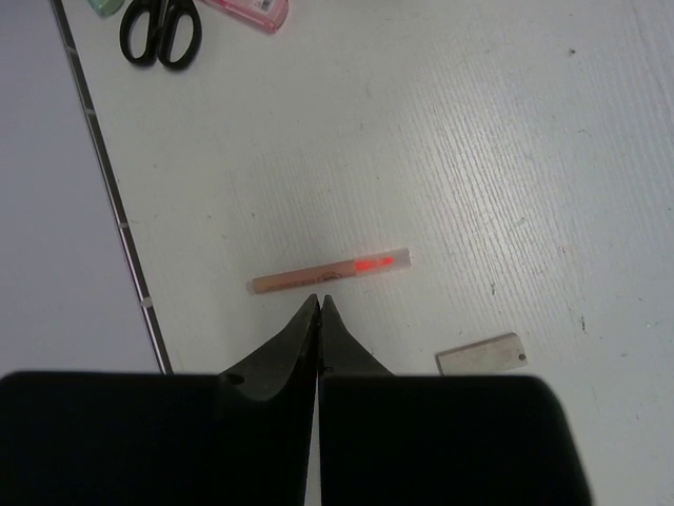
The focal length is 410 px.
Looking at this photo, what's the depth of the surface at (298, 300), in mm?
Roughly 302 mm.
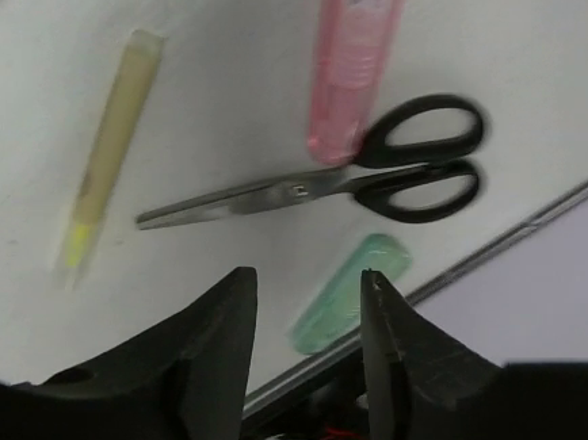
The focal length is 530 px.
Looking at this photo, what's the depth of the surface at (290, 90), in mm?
Roughly 211 mm.
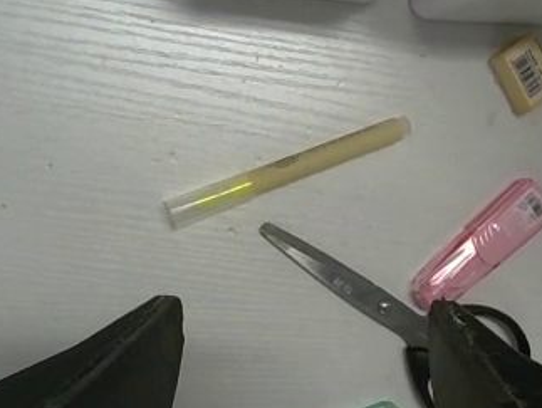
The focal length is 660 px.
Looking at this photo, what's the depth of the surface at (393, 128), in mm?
Roughly 314 mm.
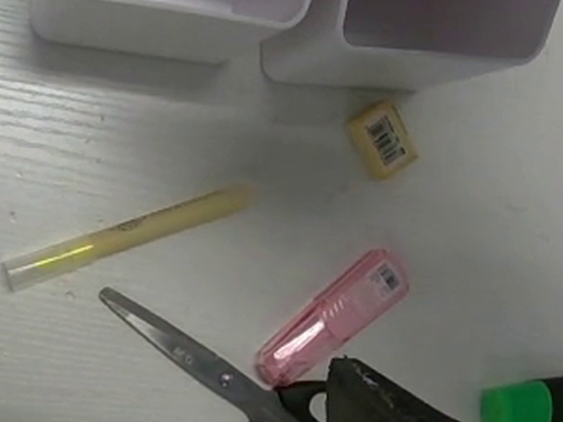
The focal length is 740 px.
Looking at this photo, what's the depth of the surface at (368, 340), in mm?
Roughly 377 mm.
